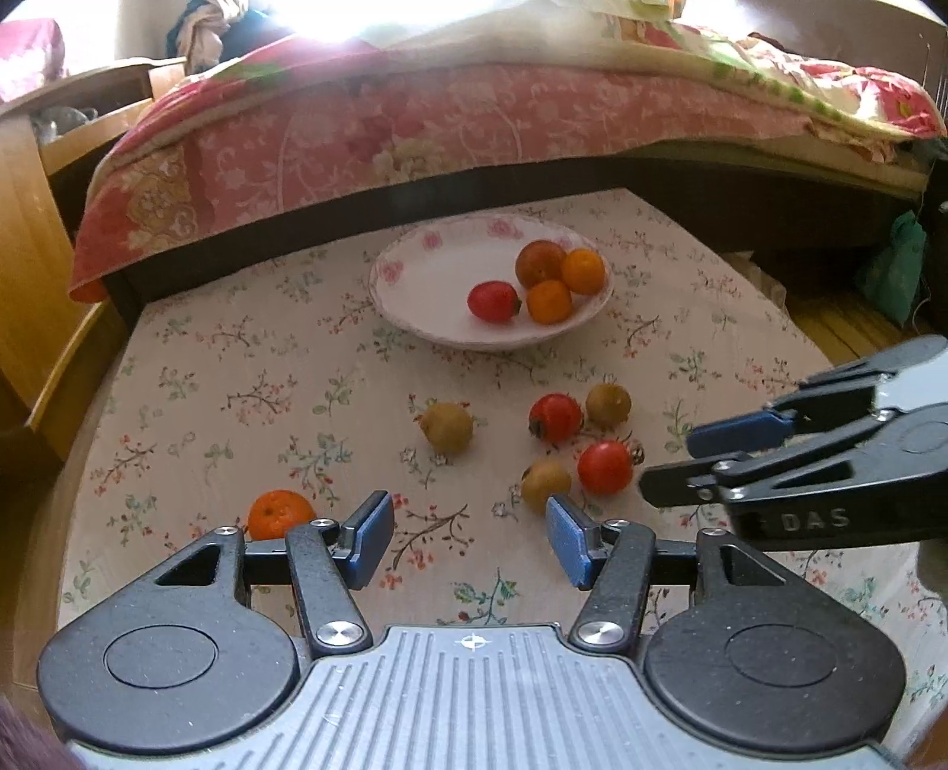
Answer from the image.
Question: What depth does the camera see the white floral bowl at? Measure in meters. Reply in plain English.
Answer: 0.328 metres, roughly.

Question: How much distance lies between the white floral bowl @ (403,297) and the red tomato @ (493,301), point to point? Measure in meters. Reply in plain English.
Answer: My estimate is 0.075 metres.

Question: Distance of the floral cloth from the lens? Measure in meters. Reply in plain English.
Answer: 0.303 metres from the camera.

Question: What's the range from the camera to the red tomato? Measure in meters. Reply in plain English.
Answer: Maybe 0.297 metres.

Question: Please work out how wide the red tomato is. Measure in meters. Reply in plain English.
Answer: 0.037 metres wide.

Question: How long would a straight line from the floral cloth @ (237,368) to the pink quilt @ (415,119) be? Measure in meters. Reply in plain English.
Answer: Best guess: 0.287 metres.

